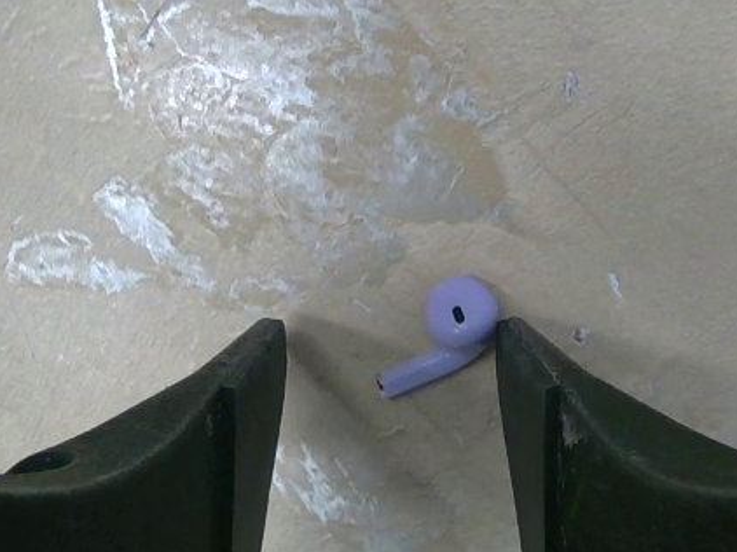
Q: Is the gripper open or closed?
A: The gripper is open.
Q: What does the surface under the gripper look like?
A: Beige-brown with whitish scuffs and smears
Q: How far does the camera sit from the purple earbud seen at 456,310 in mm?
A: 152
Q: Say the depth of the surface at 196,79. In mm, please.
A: 151
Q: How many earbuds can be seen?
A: Just one
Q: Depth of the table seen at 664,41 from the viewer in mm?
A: 139
